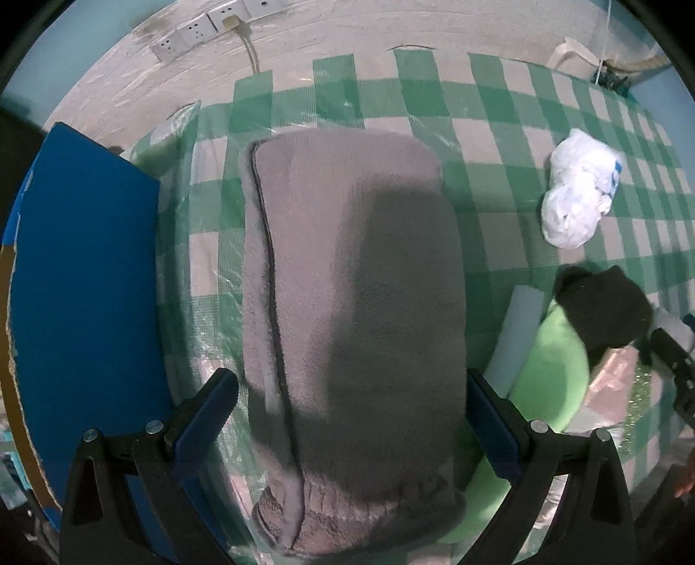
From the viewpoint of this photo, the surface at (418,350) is 9 cm away.
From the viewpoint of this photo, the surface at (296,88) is 14 cm away.
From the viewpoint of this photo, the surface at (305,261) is 10 cm away.
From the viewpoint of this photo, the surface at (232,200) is 14 cm away.
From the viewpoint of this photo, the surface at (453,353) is 9 cm away.
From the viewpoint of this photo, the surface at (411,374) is 9 cm away.
